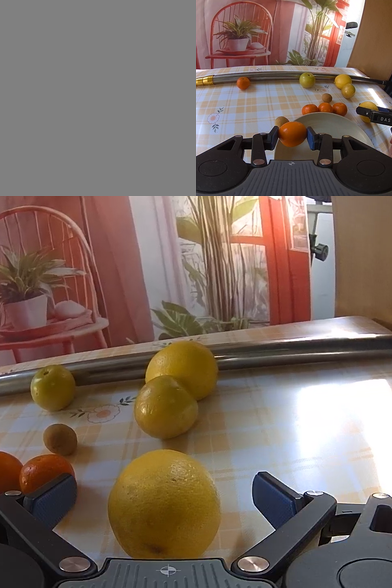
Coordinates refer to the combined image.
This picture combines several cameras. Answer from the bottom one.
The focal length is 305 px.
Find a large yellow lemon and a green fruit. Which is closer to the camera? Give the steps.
Large yellow lemon: at (165, 505), depth ~ 10.8 cm
Green fruit: at (53, 388), depth ~ 28.2 cm
Depths: 10.8 < 28.2
Answer: large yellow lemon
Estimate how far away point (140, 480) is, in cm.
11.5
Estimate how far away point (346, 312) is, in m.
0.479
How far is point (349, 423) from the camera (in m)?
0.207
